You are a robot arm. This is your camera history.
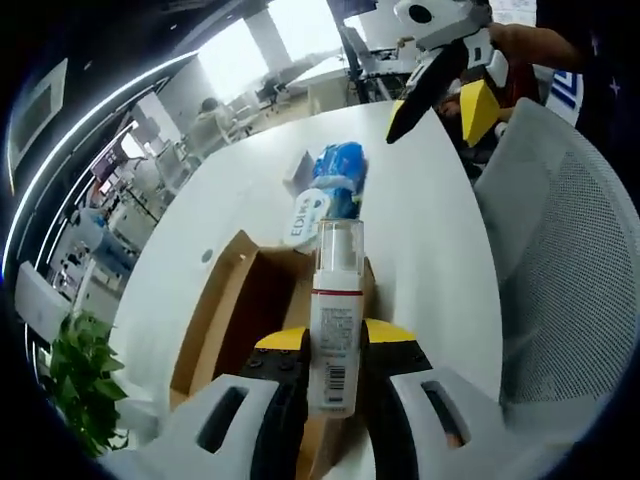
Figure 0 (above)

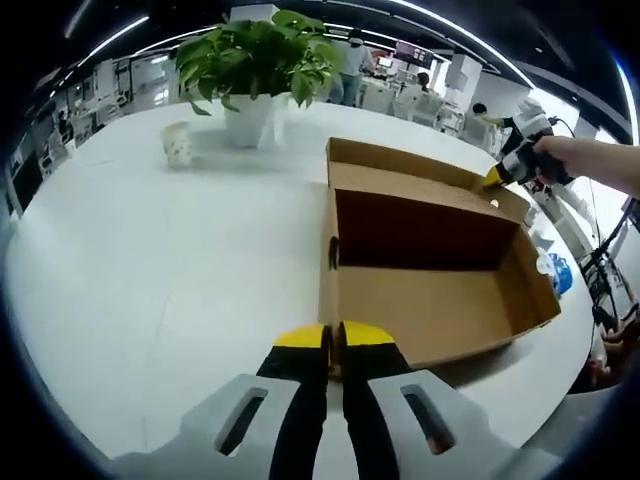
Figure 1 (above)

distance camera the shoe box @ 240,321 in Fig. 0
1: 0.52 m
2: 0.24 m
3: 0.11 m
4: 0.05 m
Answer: 2
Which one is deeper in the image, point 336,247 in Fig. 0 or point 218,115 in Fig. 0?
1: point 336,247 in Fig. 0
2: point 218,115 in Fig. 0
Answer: 2
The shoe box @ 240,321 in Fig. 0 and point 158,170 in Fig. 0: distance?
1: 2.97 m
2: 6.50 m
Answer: 1
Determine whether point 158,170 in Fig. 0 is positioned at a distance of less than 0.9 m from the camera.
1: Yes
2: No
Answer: 2
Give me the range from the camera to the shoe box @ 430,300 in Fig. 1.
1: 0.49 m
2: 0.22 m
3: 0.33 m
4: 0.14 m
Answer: 2
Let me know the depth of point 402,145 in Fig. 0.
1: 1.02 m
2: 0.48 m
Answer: 2
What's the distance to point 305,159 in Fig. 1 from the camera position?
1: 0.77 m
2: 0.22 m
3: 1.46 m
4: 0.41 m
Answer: 4
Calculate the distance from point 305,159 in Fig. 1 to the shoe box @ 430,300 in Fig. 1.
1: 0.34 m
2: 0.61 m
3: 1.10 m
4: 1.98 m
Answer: 1
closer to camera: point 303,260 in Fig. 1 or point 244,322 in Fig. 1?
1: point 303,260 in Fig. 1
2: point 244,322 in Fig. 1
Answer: 2
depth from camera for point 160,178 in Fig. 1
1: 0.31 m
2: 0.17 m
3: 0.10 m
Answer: 1
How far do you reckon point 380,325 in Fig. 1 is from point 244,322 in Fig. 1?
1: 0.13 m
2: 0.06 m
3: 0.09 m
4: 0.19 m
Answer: 1
